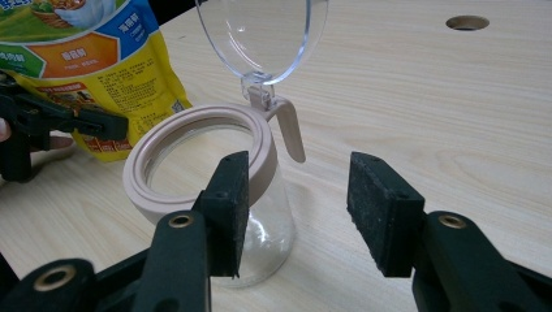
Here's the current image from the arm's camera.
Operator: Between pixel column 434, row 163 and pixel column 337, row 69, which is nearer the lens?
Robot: Pixel column 434, row 163 is closer.
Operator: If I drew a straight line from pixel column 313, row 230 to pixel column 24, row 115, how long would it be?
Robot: It's about 26.3 centimetres.
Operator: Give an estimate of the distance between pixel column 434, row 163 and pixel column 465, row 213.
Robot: They're about 4.9 centimetres apart.
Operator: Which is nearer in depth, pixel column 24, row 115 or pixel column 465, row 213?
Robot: That's pixel column 465, row 213.
